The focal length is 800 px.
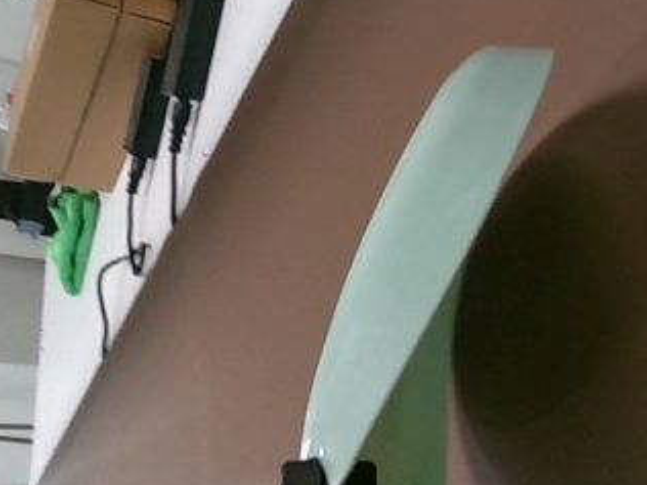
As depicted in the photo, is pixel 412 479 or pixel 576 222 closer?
pixel 412 479

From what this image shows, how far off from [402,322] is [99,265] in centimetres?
91.4

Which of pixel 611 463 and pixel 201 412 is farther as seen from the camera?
pixel 201 412

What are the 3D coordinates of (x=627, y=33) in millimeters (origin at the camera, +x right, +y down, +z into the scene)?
(102, -70, 256)

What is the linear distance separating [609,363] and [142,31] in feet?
2.317

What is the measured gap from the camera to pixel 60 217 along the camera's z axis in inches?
44.20

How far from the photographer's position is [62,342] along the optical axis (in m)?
1.159

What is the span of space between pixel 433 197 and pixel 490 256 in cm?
15.0

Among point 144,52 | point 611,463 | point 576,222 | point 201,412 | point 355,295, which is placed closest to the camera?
point 355,295

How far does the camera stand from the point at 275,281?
49.3 cm

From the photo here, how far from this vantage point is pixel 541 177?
28.5 cm

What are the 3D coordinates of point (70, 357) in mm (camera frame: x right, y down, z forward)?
(-336, 152, 1092)

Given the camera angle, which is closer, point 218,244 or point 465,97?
point 465,97

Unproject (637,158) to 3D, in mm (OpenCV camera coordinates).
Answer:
(100, -27, 246)

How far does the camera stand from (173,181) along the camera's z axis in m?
0.740

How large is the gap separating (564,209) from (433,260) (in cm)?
13.1

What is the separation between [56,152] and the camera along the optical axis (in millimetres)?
959

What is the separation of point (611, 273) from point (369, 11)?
24.3 centimetres

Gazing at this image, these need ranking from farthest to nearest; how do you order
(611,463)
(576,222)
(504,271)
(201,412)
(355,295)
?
(201,412) → (504,271) → (576,222) → (611,463) → (355,295)

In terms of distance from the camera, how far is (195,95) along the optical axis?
0.733m

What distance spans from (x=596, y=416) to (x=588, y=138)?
93mm

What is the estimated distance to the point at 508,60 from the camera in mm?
175

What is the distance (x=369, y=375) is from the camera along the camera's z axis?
155 millimetres
